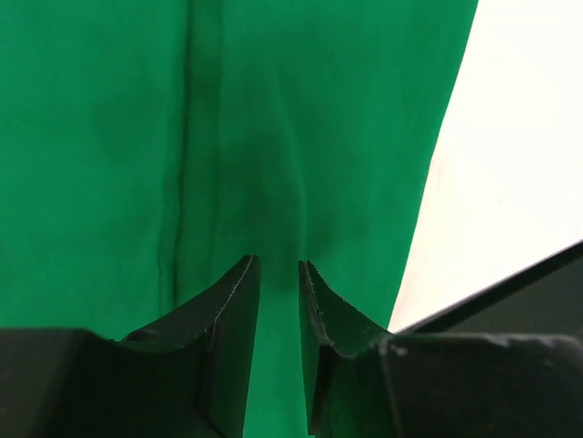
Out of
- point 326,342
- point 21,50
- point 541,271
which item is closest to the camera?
point 326,342

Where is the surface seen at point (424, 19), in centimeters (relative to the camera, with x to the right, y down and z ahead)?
(5.8, -8.7, 16.2)

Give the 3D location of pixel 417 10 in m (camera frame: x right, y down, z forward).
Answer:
(0.054, -0.089, 0.160)

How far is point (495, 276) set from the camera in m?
0.235

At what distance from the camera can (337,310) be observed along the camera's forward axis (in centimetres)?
9.0

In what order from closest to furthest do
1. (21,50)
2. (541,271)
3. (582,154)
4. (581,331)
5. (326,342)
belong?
(326,342) → (21,50) → (582,154) → (541,271) → (581,331)

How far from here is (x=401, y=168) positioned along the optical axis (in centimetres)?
18.6

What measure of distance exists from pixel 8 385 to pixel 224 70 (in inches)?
5.31

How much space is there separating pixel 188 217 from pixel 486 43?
162 millimetres

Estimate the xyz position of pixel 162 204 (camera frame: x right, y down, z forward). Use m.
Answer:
(-0.054, -0.006, 0.154)

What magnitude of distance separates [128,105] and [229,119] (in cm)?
3.8

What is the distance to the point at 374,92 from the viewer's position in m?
0.168

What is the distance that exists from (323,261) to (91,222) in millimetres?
107

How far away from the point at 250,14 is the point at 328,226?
9.7cm

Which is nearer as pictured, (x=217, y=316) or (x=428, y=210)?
(x=217, y=316)

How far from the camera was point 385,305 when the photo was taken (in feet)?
0.698

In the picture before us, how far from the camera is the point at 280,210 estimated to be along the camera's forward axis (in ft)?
0.560

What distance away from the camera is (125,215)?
151 mm

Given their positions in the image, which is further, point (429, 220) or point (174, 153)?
point (429, 220)

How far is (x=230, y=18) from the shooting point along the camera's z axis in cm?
13.7

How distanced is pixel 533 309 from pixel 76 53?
0.991ft

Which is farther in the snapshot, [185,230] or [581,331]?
[581,331]

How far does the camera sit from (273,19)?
0.143m
